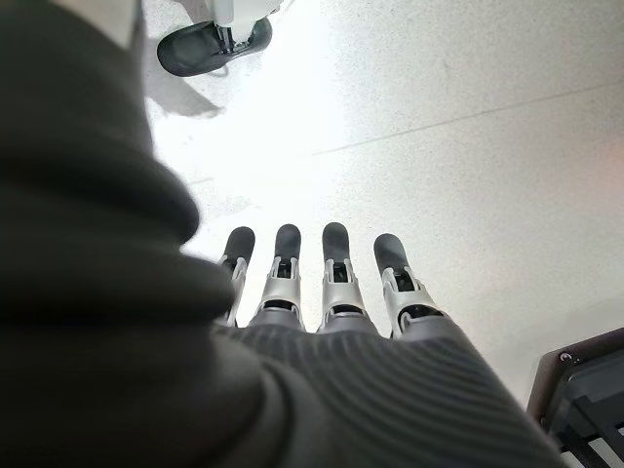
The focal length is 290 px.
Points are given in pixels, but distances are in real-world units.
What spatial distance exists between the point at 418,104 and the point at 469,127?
11.8 centimetres

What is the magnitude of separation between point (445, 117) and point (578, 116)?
29.4 cm

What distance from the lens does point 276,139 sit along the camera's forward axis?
53.9 centimetres

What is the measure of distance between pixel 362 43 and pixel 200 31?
264 millimetres

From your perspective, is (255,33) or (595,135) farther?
(595,135)

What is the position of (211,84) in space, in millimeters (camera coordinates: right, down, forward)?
(-129, -257, 487)

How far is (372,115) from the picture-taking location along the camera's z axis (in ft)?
1.770

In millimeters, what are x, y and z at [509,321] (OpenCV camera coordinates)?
(611, 233, 798)

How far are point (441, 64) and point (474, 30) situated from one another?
0.074 meters

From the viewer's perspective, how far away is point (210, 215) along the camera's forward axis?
0.580m

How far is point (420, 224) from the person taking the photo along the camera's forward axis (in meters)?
0.645

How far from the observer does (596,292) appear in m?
0.792

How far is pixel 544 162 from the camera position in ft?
2.009

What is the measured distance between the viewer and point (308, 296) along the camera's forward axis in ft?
2.278

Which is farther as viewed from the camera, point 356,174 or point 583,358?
point 583,358

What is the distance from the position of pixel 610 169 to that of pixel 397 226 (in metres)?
0.505

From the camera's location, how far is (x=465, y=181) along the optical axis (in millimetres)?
612

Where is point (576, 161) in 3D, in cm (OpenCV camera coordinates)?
(62.6, -16.4, 61.9)

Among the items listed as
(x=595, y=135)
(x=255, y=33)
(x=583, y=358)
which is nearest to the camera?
(x=255, y=33)

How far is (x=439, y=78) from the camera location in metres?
0.524

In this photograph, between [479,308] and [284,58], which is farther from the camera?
[479,308]

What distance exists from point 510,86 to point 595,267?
577 mm

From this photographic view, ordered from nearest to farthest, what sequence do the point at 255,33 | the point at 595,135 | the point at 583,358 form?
the point at 255,33 → the point at 595,135 → the point at 583,358
